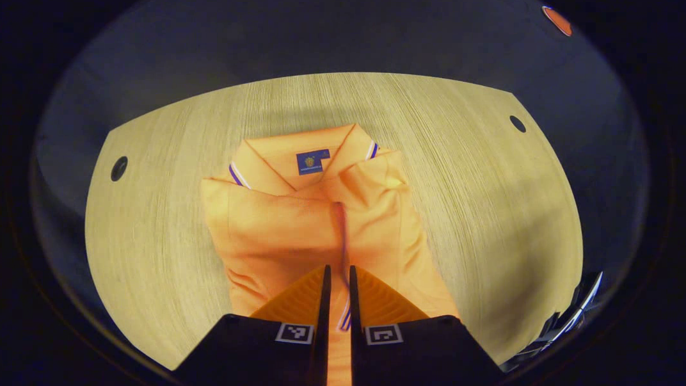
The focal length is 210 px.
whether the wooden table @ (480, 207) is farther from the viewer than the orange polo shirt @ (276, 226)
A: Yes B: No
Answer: A
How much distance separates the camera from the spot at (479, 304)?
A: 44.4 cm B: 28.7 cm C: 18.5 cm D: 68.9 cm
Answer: C
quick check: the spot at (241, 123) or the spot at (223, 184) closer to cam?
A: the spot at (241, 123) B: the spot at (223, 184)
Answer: B
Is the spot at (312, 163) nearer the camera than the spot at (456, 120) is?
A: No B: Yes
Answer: B
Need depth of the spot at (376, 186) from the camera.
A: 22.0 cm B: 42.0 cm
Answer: A
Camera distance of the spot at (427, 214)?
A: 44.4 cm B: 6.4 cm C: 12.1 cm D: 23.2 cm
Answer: D
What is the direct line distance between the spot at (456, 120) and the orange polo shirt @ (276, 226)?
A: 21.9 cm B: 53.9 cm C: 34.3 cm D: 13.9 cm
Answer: C
